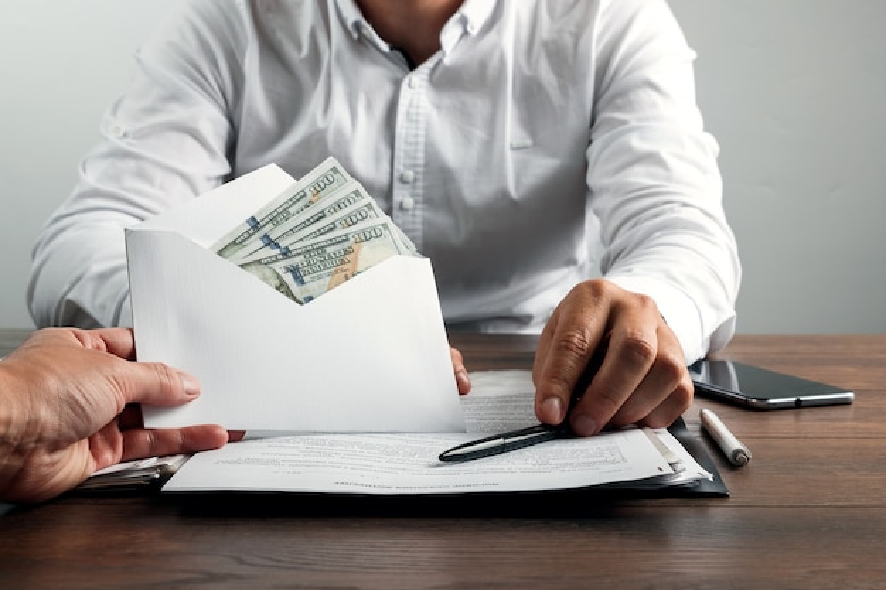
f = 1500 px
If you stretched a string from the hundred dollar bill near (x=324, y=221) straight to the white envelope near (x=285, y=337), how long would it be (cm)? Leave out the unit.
8.0
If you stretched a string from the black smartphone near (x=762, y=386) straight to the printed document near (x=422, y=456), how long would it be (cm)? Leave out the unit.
31.5
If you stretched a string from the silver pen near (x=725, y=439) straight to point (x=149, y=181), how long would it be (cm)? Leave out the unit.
68.2
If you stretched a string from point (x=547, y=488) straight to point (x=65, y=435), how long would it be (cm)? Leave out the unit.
24.7
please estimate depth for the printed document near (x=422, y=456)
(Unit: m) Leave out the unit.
0.814
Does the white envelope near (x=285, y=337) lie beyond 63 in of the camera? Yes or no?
No
